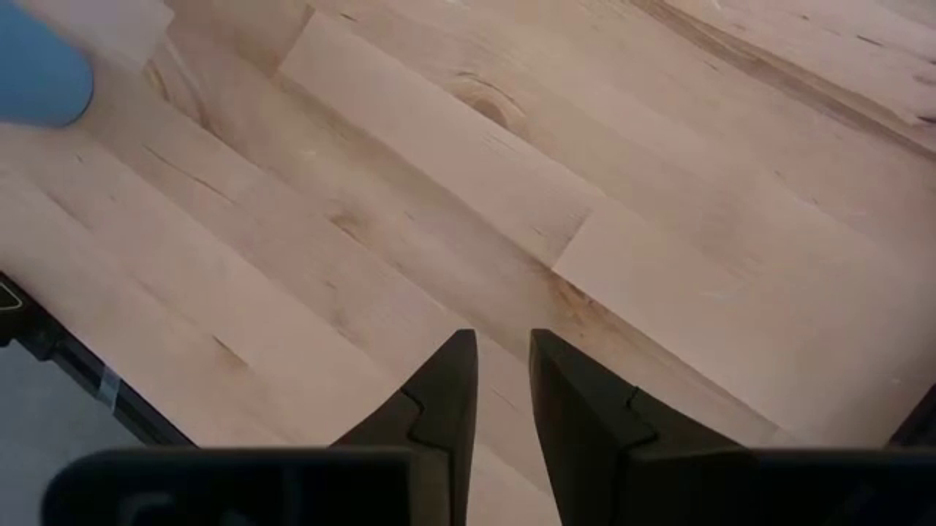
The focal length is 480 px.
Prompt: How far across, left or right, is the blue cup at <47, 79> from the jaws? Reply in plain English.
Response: In the left-right direction, the blue cup at <47, 79> is displaced from the claw by 24.5 centimetres left.

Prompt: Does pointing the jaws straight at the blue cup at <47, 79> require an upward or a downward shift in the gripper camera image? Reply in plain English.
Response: For pointing at the blue cup at <47, 79>, the required shift in the wrist image is up.

